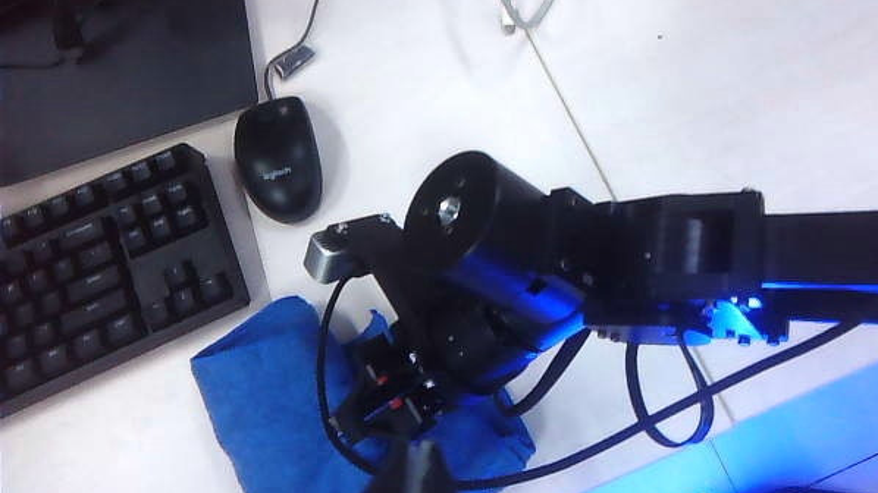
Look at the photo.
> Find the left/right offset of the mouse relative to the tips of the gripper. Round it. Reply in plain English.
Taken left-right from the claw, the mouse is located 15 cm to the left.
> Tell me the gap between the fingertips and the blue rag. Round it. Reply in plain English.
The blue rag lies roughly 39 cm from the fingertips.
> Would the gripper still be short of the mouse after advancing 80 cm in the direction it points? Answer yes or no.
no
